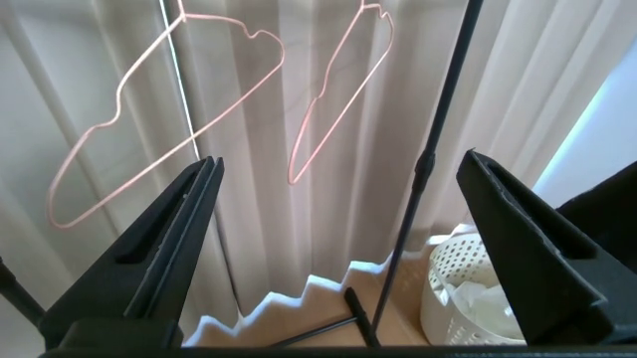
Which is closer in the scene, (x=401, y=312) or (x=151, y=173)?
(x=151, y=173)

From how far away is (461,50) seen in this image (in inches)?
19.72

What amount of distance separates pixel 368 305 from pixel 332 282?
6.63 inches

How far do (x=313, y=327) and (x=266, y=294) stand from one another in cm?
21.6

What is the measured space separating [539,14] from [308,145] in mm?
687

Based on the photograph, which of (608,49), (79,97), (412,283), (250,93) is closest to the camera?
(79,97)

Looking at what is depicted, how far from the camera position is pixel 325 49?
720 mm

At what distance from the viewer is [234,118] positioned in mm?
746

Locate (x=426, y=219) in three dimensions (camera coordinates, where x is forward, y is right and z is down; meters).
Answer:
(1.306, 0.447, 0.169)

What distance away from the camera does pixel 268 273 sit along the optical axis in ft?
3.936

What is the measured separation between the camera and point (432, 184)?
3.915 feet

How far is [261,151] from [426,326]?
2.829 feet

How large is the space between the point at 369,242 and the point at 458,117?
583 millimetres

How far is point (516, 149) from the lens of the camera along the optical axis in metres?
1.224

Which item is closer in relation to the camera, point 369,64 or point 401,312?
point 369,64

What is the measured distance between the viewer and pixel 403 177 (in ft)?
3.598

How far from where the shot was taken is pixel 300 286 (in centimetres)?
125.0

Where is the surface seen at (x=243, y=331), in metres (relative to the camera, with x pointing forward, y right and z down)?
(1.208, -0.265, 0.575)

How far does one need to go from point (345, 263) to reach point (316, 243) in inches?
6.02

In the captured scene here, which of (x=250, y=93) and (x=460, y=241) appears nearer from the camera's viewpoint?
(x=250, y=93)

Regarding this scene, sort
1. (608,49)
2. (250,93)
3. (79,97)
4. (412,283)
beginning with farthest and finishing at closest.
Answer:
(412,283)
(608,49)
(250,93)
(79,97)

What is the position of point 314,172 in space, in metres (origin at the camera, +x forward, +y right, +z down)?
(0.967, -0.002, -0.014)

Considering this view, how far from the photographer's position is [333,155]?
0.929 metres
